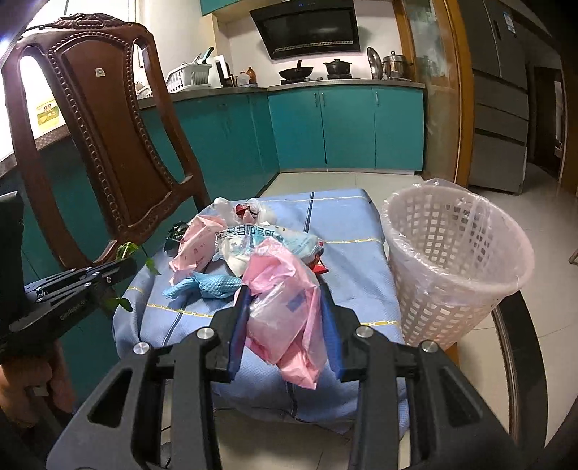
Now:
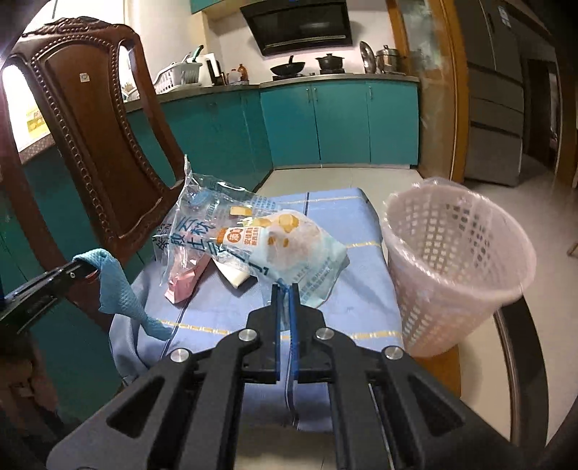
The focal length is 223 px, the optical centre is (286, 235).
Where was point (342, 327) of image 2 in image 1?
hidden
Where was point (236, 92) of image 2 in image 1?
[245, 94]
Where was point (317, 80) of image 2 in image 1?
[325, 85]
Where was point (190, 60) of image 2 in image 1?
[200, 62]
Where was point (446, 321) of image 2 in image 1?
[446, 317]
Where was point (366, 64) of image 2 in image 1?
[373, 70]
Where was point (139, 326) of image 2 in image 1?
[143, 312]
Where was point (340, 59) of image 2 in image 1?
[348, 64]
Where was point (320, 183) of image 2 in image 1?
[325, 186]
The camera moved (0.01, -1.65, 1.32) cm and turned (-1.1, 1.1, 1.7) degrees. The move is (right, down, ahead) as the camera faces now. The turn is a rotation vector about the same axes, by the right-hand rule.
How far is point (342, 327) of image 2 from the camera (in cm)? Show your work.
Match in image 1: hidden, so can't triangulate
Depth by eye ≈ 22.7 cm
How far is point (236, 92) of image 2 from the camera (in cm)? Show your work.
Match in image 1: (245, 94)
Lens distortion: too large to triangulate
Depth by eye ≈ 121.1 cm
